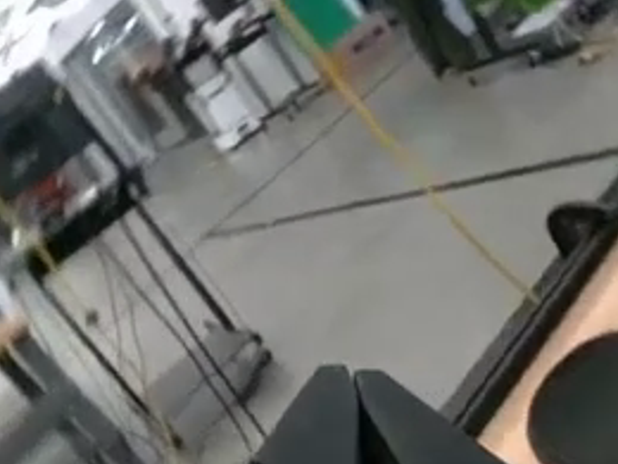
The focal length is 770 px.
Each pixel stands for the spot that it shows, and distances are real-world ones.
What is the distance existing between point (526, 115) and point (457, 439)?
12.935 feet

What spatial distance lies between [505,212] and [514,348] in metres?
2.500

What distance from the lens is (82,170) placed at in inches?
111.60

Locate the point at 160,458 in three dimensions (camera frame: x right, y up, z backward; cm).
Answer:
(-57.7, -87.5, -293.2)

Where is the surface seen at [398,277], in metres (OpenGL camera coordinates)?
(0.360, -0.187, -3.161)

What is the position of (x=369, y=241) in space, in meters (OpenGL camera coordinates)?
(0.281, -0.048, -3.647)

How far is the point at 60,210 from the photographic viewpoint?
9.211 feet

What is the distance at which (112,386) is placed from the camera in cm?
305.1

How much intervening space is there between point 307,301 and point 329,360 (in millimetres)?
622

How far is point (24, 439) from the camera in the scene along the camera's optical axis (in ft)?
8.539

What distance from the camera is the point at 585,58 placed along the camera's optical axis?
4.048 metres

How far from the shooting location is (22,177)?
2.738 metres

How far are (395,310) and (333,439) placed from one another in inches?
113.22

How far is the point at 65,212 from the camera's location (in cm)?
281.1

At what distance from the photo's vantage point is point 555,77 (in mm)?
4058

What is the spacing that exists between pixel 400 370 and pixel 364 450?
2547 millimetres

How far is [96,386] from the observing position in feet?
9.790

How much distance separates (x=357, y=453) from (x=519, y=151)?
11.769 ft
